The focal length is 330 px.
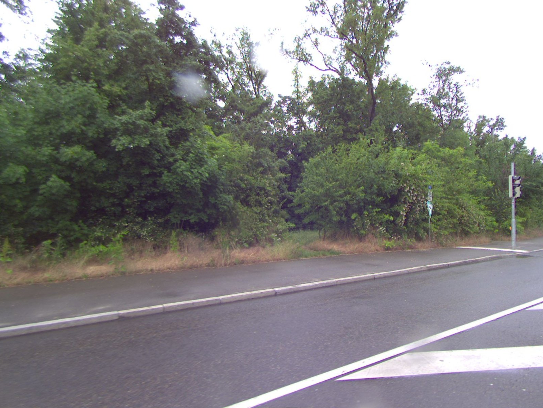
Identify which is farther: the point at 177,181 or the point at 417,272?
the point at 177,181

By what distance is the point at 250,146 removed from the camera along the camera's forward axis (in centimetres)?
1319

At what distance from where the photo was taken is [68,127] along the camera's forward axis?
9.72m

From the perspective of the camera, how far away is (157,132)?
10.2 metres

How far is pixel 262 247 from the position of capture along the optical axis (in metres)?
12.0

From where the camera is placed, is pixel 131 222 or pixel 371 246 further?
pixel 371 246

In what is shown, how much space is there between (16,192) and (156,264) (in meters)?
4.29

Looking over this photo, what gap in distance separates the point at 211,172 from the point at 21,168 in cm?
535

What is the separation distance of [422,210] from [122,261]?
472 inches

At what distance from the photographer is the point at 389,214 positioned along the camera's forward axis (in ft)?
49.0

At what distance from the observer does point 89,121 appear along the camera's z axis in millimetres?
10147

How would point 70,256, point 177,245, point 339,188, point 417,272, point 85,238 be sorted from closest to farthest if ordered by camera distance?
point 417,272 < point 70,256 < point 85,238 < point 177,245 < point 339,188

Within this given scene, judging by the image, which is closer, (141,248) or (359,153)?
(141,248)

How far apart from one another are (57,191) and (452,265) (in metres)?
11.6

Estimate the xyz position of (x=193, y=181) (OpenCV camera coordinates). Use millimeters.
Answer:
(-2529, -703, 11139)

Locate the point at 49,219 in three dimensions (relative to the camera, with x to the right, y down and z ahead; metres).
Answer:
(-6.58, 0.45, 10.42)

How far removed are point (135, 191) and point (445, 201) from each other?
1420cm

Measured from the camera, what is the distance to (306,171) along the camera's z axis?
51.0 feet

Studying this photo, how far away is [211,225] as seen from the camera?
1341 cm

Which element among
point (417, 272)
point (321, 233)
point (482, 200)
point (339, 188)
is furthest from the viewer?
point (482, 200)

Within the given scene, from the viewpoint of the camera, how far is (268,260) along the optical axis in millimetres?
11544

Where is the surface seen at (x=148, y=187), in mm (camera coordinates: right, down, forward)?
(-3996, -517, 11239)

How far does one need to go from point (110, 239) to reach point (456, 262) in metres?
10.5
